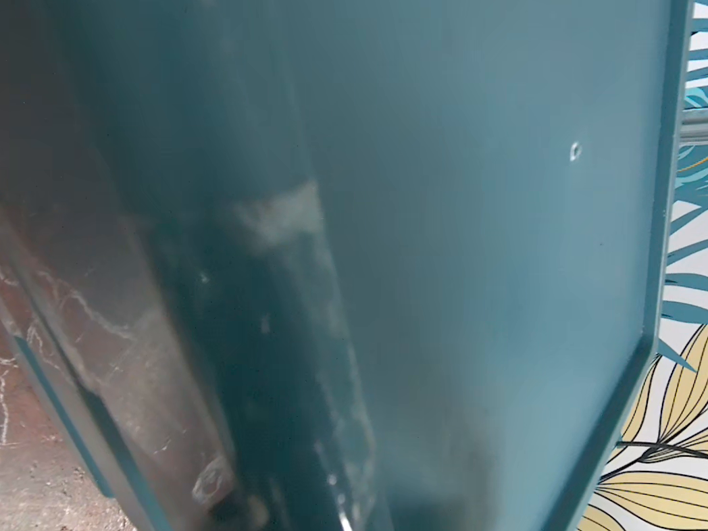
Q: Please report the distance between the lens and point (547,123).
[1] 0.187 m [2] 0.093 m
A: 2
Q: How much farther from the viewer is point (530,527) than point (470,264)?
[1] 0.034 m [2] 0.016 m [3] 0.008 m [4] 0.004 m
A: 1
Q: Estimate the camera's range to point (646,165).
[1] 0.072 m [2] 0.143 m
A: 2
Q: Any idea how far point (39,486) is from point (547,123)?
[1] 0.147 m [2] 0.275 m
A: 2
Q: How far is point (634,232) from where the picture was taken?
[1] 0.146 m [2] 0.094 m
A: 1
